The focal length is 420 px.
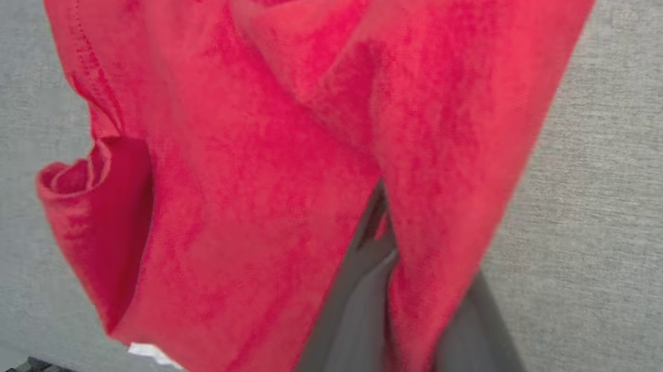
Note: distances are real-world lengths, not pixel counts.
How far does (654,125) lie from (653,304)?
7.0 cm

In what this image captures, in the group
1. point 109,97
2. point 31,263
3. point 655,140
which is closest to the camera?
point 655,140

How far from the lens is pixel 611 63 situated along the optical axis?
0.152 metres

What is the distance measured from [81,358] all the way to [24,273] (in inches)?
2.31

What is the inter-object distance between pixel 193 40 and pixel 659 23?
7.12 inches

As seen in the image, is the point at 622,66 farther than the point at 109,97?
No

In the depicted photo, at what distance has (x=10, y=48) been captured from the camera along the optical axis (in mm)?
258

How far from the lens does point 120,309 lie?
16.9 cm

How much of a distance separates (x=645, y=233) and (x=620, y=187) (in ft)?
0.065

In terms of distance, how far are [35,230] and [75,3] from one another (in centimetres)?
13.9

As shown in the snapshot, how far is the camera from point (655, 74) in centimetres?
14.6

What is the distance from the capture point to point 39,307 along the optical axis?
0.829ft

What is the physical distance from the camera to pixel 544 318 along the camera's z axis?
0.163 m

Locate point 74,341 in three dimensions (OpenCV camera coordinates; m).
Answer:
(-0.134, 0.081, 0.245)

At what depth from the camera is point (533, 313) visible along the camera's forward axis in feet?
0.540

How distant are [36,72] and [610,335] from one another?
0.315 m

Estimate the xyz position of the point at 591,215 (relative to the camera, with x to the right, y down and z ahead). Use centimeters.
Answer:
(10.3, 1.3, 15.6)

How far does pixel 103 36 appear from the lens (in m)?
0.169

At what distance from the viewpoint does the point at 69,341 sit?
24.6 cm

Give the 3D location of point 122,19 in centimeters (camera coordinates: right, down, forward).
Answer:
(-7.9, -6.4, 16.5)

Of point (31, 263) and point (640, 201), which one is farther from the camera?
point (31, 263)

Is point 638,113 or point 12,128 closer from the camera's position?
point 638,113

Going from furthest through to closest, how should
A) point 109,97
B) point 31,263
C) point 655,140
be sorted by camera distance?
point 31,263, point 109,97, point 655,140
